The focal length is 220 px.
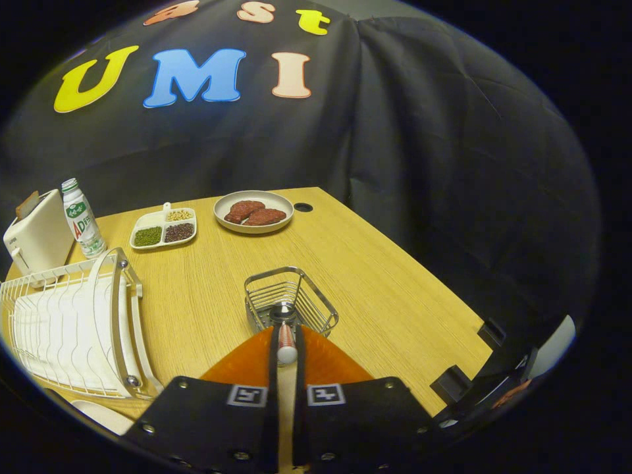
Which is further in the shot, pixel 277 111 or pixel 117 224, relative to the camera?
pixel 277 111

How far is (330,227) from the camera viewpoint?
0.529 meters

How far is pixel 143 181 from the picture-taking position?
1.689 feet

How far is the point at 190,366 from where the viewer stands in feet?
0.541

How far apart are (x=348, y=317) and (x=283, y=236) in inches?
9.99

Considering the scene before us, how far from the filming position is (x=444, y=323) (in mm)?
267

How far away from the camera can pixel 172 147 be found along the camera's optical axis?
1.715ft

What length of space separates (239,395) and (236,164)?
2.575 ft

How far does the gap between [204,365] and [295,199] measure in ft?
1.951

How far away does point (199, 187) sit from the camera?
65.9 cm

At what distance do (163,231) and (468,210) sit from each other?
0.933 m

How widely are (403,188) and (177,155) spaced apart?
2.877 ft

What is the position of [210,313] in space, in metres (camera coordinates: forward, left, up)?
(0.244, 0.137, -0.117)

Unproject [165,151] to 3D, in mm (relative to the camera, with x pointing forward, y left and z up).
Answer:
(515, 468, 325)

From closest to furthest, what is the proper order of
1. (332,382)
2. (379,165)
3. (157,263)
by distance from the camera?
(332,382)
(157,263)
(379,165)

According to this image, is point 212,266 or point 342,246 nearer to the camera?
point 212,266

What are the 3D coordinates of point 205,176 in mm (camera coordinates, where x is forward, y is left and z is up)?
(651, 378, 249)

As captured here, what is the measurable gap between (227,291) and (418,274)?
0.344 metres

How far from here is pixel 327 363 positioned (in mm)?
87

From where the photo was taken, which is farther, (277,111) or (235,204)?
(277,111)

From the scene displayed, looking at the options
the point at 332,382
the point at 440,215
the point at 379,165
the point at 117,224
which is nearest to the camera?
the point at 332,382

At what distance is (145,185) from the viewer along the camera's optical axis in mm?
526

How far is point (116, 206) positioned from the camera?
0.482m
